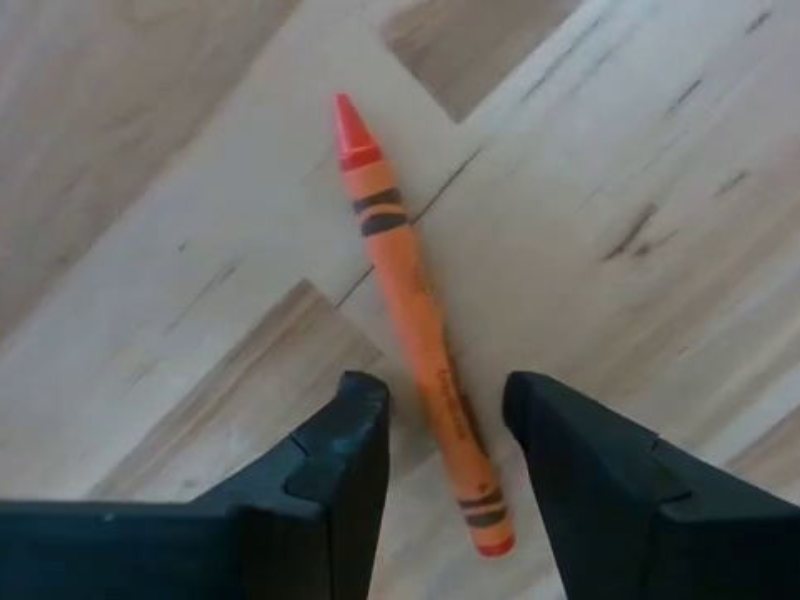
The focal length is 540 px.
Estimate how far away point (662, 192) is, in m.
0.10
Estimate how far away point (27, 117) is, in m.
0.09
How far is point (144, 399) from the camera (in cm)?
10.7
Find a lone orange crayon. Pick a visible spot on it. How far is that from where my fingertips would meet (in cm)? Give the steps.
Where the fingertips would meet: pixel (465, 398), depth ≈ 11.0 cm
Lone orange crayon: pixel (415, 317), depth ≈ 9.8 cm
Ahead = object depth - fingertip depth = 9.8 - 11.0 = -1.2 cm
Right of the fingertips ≈ -1.0 cm
Down from the fingertips ≈ -1.7 cm
Straight-line distance = √(ahead² + right² + down²) = √((-1.2)² + (-1.0)² + (-1.7)²) = 2.3 cm
